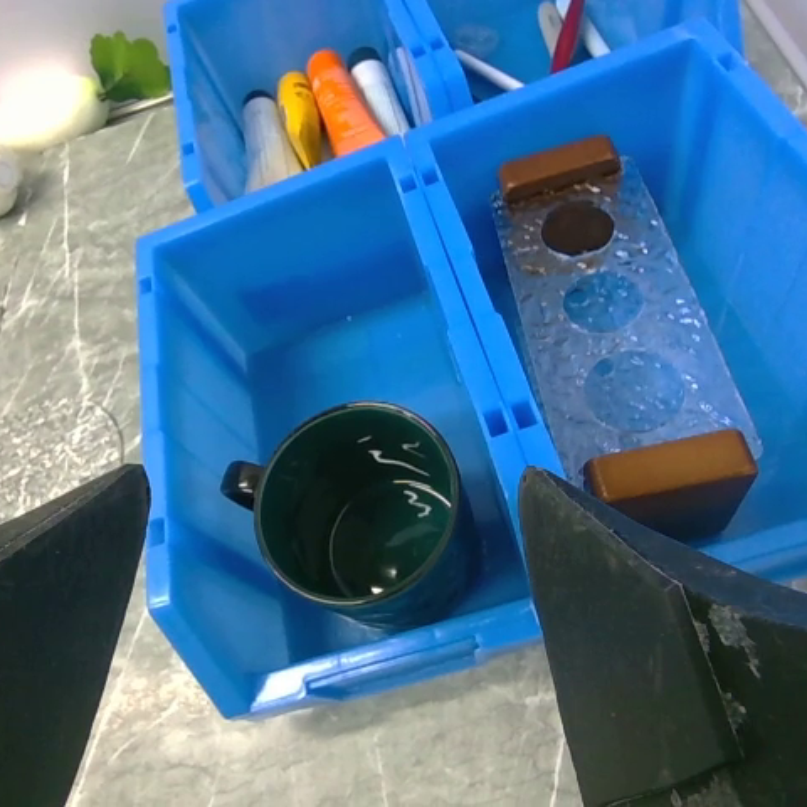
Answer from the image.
Which is closer, the dark green mug at <358, 513> or the yellow toothpaste tube at <300, 118>, to the gripper fingertips? Answer: dark green mug
